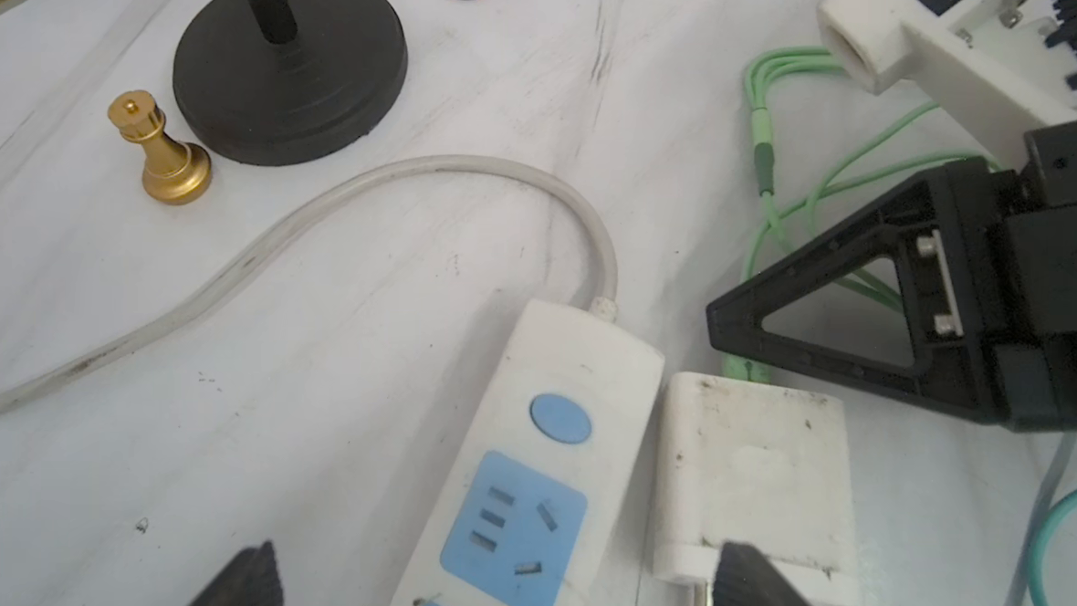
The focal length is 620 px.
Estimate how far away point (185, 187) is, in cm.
26.6
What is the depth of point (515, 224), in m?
0.262
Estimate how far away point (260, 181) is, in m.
0.276
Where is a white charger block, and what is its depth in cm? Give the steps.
Location: (755, 444)
Edge pixels: (656, 476), (852, 503)
Apparent size = sqrt((852 - 656)**2 + (503 - 476)**2) = 198 px
Real size ~ 5.7 cm
Distance = focal length * real size / apparent size = 620 * 5.7 / 198 = 17.8 cm
